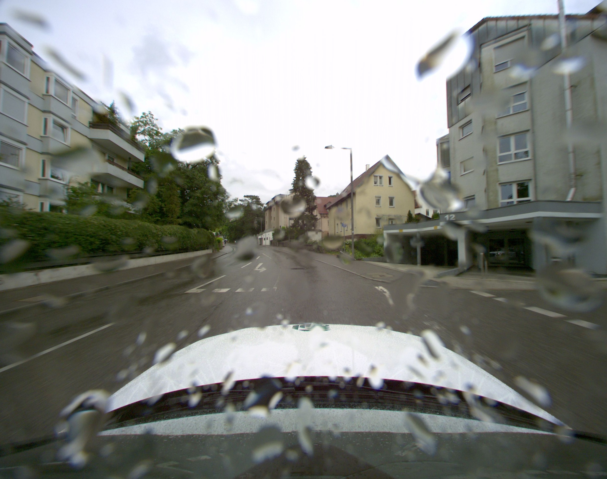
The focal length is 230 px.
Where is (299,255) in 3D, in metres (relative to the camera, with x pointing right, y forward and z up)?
(-0.90, 23.71, -1.78)

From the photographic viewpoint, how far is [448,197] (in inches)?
752

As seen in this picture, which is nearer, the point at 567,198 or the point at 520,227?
the point at 567,198

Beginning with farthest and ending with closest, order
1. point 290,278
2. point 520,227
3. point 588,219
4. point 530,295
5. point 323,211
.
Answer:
point 323,211
point 520,227
point 588,219
point 290,278
point 530,295

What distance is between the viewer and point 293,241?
138 feet

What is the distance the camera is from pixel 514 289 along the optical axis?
576cm

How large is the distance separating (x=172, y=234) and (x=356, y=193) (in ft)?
71.5

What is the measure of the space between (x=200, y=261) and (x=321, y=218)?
33.8m

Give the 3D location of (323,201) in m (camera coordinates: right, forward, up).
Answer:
(3.57, 52.25, 8.27)

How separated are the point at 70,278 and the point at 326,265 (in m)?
11.3

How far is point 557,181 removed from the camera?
449 inches

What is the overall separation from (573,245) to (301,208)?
115ft

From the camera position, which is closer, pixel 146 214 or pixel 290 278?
pixel 290 278

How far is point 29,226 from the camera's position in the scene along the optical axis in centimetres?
707

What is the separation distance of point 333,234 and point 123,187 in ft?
92.4

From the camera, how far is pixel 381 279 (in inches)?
328

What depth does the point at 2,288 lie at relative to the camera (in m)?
6.51

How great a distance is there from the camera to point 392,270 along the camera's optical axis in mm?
10449

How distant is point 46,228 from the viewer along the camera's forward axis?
24.8 ft

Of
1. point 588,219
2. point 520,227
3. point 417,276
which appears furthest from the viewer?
point 520,227

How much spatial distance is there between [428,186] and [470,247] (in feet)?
181

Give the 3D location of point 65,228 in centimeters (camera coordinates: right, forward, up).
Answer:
(-875, 822, 35)

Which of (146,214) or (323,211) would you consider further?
(323,211)
